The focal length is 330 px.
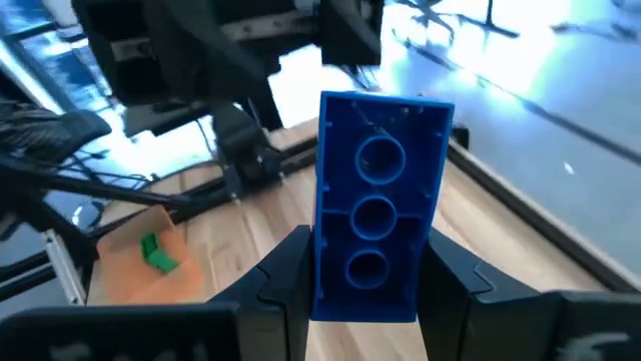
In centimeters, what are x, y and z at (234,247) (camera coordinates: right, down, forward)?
(-16.9, 12.2, 59.6)

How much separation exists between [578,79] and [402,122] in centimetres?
278.6

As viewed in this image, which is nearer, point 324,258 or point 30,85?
point 324,258

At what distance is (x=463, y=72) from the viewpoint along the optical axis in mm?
2572

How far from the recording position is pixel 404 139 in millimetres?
87

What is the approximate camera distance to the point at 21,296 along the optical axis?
1.997ft

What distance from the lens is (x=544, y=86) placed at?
221.4cm

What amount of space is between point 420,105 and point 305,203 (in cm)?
56.6

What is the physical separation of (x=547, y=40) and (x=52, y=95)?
416.9cm

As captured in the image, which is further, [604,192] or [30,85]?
[30,85]

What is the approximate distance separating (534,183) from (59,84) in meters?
3.612

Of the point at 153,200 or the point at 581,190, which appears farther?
the point at 581,190

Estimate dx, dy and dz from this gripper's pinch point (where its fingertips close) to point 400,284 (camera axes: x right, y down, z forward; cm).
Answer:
(1.2, 1.3, -1.1)

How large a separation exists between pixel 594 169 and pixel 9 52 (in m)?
4.030

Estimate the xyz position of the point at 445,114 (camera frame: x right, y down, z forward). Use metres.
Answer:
(0.030, -0.017, 0.082)

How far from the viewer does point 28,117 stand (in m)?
1.425

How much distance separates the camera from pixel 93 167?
5.864ft

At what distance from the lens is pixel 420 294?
0.280ft

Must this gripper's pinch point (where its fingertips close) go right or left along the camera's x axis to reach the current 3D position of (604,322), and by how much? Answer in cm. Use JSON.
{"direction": "right", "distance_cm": 2.0}

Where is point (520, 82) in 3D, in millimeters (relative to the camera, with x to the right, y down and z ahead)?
(1384, -702, 2302)

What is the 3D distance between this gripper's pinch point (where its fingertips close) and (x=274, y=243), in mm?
496

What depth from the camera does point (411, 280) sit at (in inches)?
3.58

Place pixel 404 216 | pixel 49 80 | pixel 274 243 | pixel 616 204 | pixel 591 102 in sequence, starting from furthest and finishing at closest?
pixel 49 80 → pixel 591 102 → pixel 616 204 → pixel 274 243 → pixel 404 216

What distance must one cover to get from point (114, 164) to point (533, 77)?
112.11 inches

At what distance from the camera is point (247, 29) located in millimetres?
185

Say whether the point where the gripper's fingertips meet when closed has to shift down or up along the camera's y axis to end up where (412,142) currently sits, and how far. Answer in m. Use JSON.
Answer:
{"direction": "up", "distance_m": 0.029}

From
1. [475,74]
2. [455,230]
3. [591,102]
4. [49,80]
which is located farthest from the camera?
[49,80]
